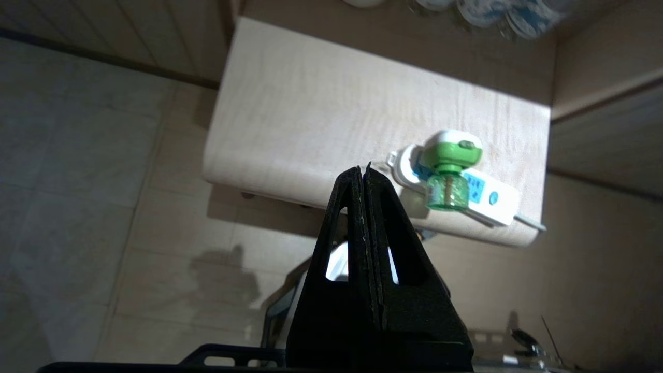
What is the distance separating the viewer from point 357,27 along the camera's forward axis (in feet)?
1.499

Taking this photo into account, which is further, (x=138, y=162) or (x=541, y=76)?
(x=138, y=162)

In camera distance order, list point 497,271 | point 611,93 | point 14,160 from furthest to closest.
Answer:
point 497,271, point 14,160, point 611,93

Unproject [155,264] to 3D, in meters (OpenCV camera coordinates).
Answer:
(-0.564, 0.232, 1.064)

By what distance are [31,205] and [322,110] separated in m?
1.078

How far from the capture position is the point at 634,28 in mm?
380

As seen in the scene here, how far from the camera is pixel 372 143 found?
0.440 meters

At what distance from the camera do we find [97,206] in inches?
40.89

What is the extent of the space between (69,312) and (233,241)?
1.771 ft

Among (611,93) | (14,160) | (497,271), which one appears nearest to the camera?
(611,93)

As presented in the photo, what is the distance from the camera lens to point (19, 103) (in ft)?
3.278

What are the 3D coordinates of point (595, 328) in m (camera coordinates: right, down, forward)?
(1.024, 0.535, 1.302)

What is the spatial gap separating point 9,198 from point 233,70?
1.043m

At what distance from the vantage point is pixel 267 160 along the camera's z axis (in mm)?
411

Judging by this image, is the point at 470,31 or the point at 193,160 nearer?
the point at 470,31

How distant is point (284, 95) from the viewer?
425 mm

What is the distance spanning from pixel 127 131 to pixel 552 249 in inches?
60.82

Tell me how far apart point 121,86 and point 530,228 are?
1.156m

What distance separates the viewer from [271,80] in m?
0.425

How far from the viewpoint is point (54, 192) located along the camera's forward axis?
3.355 ft

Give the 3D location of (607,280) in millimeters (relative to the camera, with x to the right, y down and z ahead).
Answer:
(1072, 347, 1306)

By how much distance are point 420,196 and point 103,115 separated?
1.046m

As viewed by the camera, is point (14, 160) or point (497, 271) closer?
point (14, 160)
